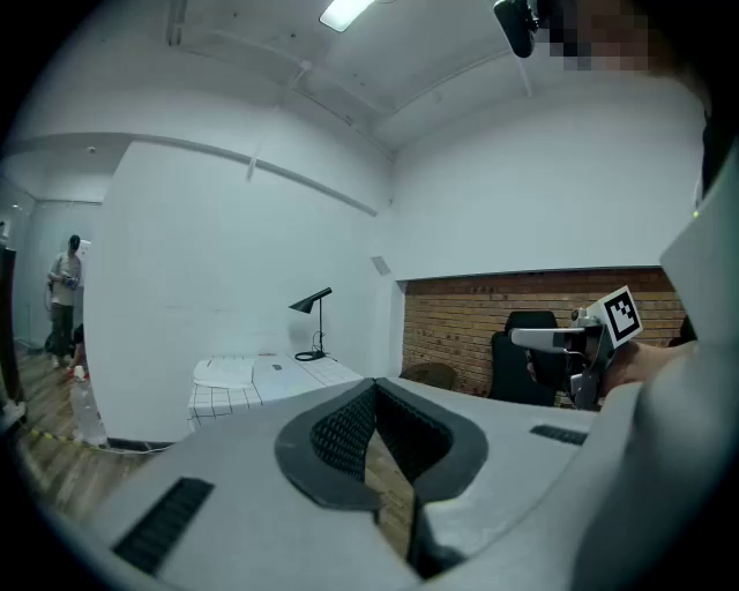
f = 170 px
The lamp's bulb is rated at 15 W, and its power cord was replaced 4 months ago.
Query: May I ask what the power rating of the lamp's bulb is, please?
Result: 15 W
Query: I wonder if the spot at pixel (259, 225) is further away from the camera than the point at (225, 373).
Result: yes
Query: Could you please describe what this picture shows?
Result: A wide-angle view over a gripper's dark textured jaws shows a white room with a black lamp on a grid-lined table, a brick wall section, a second handheld device with a square marker, and a person standing in the background.
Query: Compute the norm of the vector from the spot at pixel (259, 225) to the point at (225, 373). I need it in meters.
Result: The distance from the spot at pixel (259, 225) to the point at (225, 373) is 0.99 m.
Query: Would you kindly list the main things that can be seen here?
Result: Desk lamp, table, dark chair, plastic bottle, grippers, people
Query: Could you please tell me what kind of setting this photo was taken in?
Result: An indoor room with white walls
